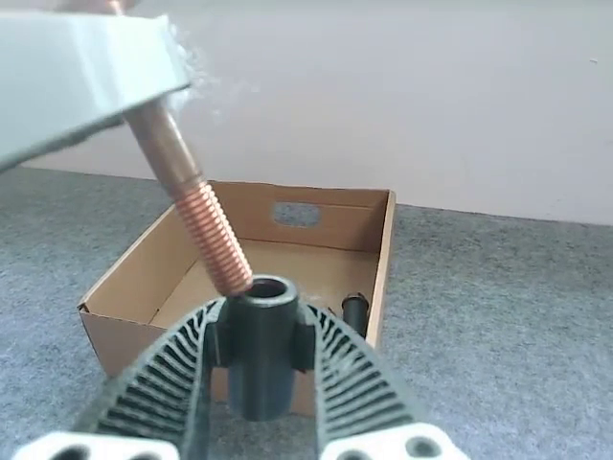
I need to know if the upright black sleeve @ x=259, y=347 is closer than 0.06 metres to the camera.
1: Yes
2: No
2: No
Estimate the distance between the camera and the spot at x=433, y=439.
1: 0.147 metres
2: 0.074 metres
2: 0.074 metres
Tell me the distance from the viewpoint to the spot at x=504, y=151.
1: 0.583 metres
2: 0.403 metres
2: 0.403 metres
How long would a straight line from the upright black sleeve @ x=259, y=347 to the spot at x=433, y=439 be?
1: 0.048 metres
2: 0.120 metres
3: 0.076 metres
1: 0.048 metres
Checking: how far is the spot at x=34, y=416 from my camera right now?
1: 0.186 metres
2: 0.289 metres
2: 0.289 metres
Find the depth of the spot at x=306, y=151.
1: 0.471 metres
2: 1.024 metres
3: 0.320 metres
4: 0.695 metres
1: 0.471 metres
Which is nearest the camera out of the spot at x=69, y=207 and the spot at x=492, y=46?
1: the spot at x=69, y=207
2: the spot at x=492, y=46
2: the spot at x=492, y=46
